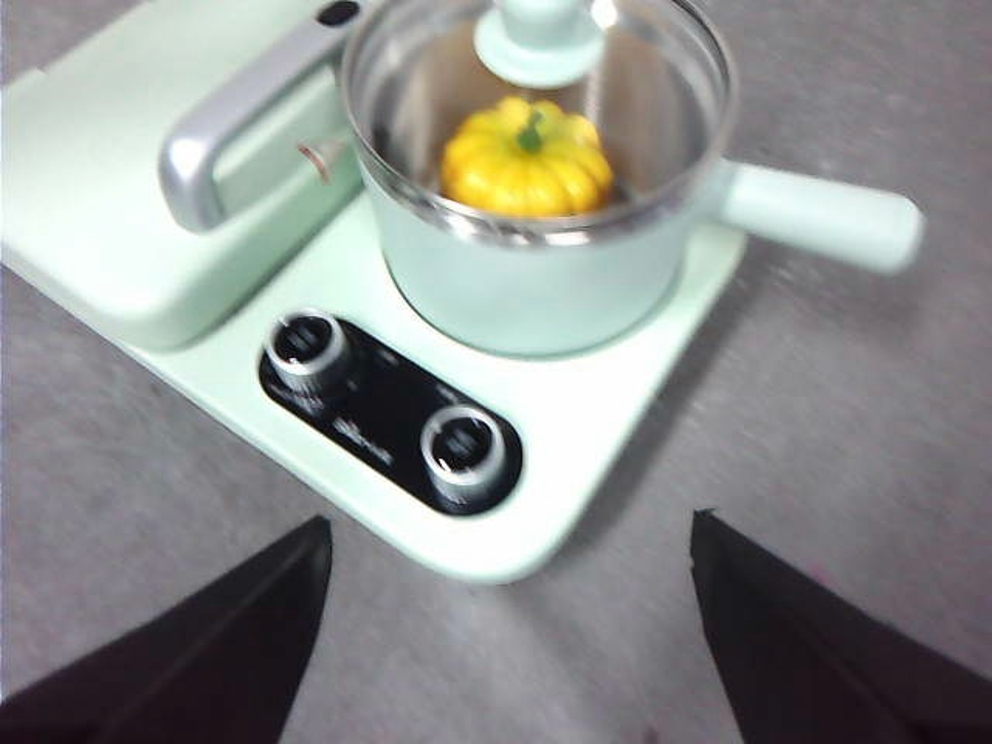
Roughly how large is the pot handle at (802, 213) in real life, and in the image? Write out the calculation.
Real size ≈ 8.0 cm
Edges: (719, 195), (920, 240)
Size in the image = √((920 − 719)² + (240 − 195)²) = 206 px
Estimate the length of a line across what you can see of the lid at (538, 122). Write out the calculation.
Real size ≈ 7.6 cm
Edges: (538, 34), (538, 244)
Size in the image = 244 − 34 = 210 px
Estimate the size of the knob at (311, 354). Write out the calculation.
Real size ≈ 3.6 cm
Edges: (290, 315), (329, 387)
Size in the image = √((329 − 290)² + (387 − 315)²) = 82 px
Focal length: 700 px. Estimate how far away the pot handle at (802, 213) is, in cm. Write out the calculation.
Distance = focal length × real size / size in the image = 700 × 8.0 / 206 = 27.2 cm
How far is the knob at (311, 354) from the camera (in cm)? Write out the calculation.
Distance = focal length × real size / size in the image = 700 × 3.6 / 82 = 30.7 cm
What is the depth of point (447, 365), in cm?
32.2
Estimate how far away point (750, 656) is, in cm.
9.6
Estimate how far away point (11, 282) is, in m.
0.41
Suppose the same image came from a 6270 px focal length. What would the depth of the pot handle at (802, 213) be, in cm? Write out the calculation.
Distance = focal length × real size / size in the image = 6270 × 8.0 / 206 = 243.5 cm
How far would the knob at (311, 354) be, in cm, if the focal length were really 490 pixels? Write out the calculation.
Distance = focal length × real size / size in the image = 490 × 3.6 / 82 = 21.5 cm
